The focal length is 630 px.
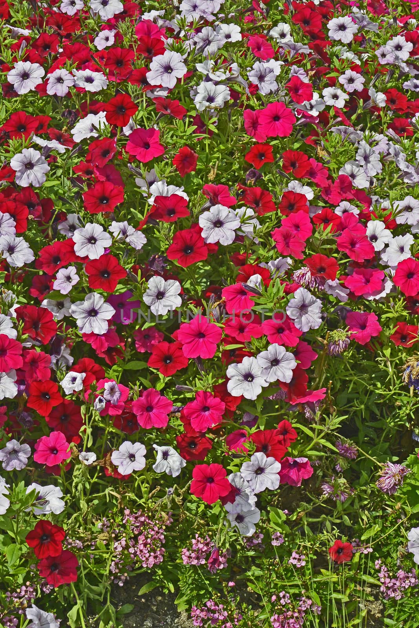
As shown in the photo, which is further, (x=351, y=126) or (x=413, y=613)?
(x=351, y=126)

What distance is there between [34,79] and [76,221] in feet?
3.52

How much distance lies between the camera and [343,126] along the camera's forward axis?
3717mm

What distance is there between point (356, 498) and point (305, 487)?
0.78ft

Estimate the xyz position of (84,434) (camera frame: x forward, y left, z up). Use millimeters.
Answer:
(2852, 566, -544)

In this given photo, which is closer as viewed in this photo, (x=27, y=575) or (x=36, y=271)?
(x=27, y=575)

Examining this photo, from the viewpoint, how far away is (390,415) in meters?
3.11

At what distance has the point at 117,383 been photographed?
119 inches

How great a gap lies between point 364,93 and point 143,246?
6.19 feet

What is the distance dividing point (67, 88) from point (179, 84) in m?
0.64

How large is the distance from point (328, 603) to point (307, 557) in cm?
20

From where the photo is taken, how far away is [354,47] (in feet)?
14.1

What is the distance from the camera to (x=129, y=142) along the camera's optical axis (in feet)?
10.7

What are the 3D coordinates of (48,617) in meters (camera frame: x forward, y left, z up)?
(2.45, 0.62, -1.18)

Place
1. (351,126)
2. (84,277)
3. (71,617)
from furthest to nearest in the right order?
(351,126), (84,277), (71,617)

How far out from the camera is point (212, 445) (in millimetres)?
2883

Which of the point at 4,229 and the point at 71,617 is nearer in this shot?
the point at 71,617

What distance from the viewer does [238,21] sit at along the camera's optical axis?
4184 mm

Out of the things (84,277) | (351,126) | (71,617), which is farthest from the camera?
(351,126)

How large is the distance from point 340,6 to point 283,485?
11.4 ft

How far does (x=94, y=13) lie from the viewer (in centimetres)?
411

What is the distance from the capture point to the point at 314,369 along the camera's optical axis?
299 centimetres

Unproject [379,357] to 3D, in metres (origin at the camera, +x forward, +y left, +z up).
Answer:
(3.17, -0.86, -0.22)
